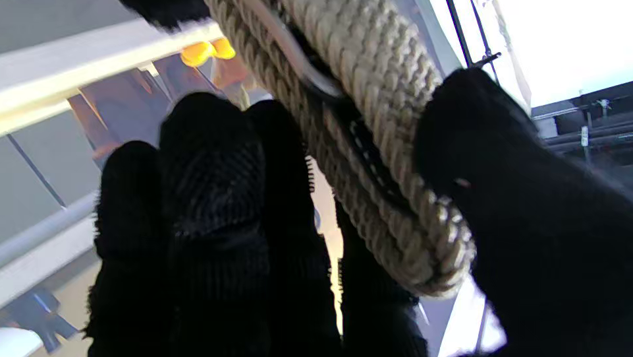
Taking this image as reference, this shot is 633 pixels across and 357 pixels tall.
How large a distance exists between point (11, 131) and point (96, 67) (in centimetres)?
11.5

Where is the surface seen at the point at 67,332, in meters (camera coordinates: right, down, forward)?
(-0.232, 0.144, 0.308)

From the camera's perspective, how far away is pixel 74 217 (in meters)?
0.337

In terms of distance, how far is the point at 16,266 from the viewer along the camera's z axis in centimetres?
29.6

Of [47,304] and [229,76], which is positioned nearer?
[47,304]

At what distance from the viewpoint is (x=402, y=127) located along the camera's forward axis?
0.306 ft

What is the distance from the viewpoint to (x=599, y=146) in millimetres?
4324

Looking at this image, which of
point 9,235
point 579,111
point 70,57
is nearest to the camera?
point 9,235

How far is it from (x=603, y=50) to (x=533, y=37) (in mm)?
917

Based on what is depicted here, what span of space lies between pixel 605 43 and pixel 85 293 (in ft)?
15.658

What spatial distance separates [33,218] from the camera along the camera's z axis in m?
0.314

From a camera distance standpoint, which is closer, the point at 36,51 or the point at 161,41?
the point at 36,51

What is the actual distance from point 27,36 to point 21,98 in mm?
70

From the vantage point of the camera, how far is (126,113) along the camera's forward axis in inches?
15.75

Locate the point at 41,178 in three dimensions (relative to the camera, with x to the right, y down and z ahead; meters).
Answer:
(-0.267, 0.000, 0.326)

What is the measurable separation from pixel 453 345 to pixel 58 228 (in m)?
0.778

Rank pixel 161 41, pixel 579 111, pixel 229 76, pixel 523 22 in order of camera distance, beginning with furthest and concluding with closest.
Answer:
pixel 579 111, pixel 523 22, pixel 229 76, pixel 161 41

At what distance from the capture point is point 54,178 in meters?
0.334

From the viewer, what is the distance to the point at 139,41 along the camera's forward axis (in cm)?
43.6

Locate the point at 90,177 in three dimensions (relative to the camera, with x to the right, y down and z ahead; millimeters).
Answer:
(-236, -1, 357)

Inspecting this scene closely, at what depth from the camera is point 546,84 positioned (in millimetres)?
4324

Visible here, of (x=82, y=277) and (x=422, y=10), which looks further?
(x=422, y=10)

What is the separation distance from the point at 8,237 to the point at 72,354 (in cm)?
12.2
